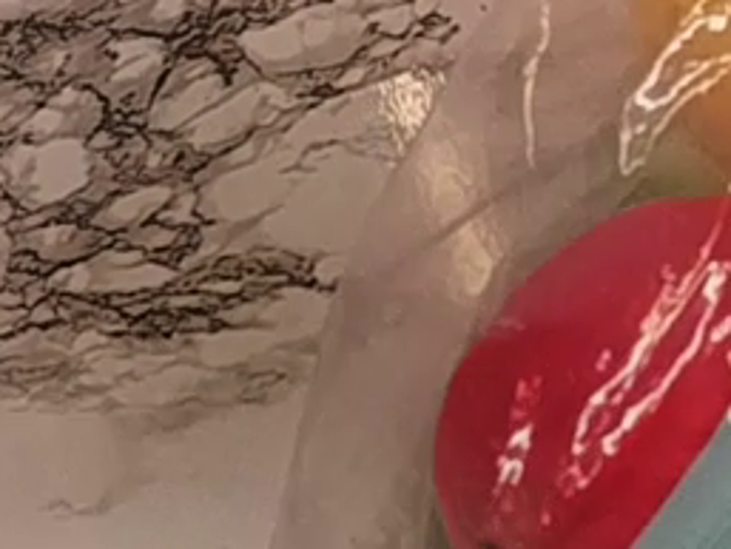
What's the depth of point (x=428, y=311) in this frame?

I'd say 28.1 cm.

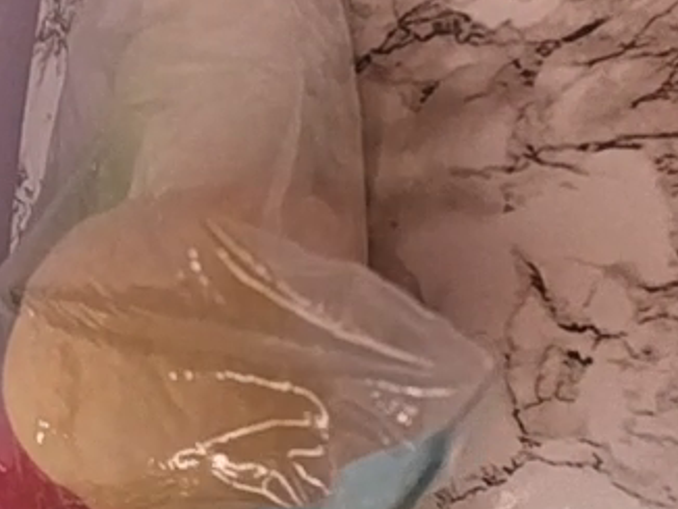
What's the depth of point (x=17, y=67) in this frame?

I'd say 61.7 cm.

